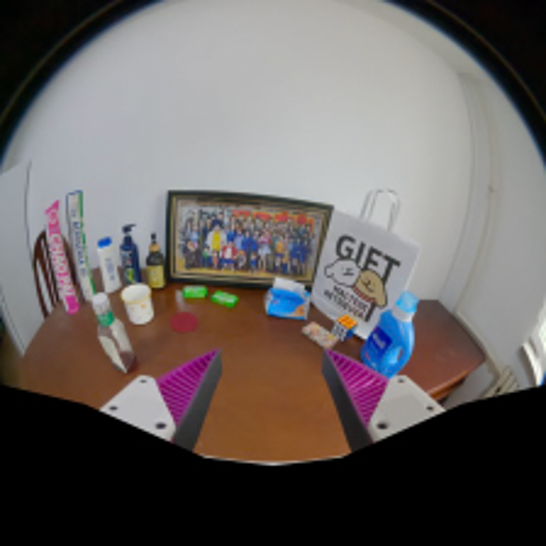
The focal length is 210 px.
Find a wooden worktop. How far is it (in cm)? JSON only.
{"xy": [257, 403], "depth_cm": 39.3}
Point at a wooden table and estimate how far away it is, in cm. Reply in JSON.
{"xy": [257, 366], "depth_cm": 48.7}
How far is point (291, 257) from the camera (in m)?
0.80
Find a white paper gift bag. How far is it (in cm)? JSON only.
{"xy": [366, 274], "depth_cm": 58.0}
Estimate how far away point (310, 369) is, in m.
0.50
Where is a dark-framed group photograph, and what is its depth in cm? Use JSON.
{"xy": [244, 240], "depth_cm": 74.9}
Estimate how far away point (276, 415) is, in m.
0.37
